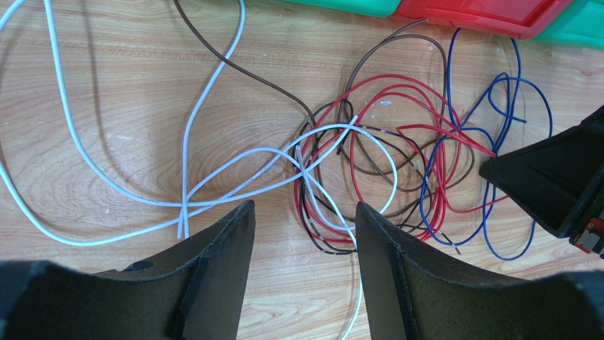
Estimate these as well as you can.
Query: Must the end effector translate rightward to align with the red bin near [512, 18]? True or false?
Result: true
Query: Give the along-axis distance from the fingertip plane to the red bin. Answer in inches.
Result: I'd say 4.7 inches.
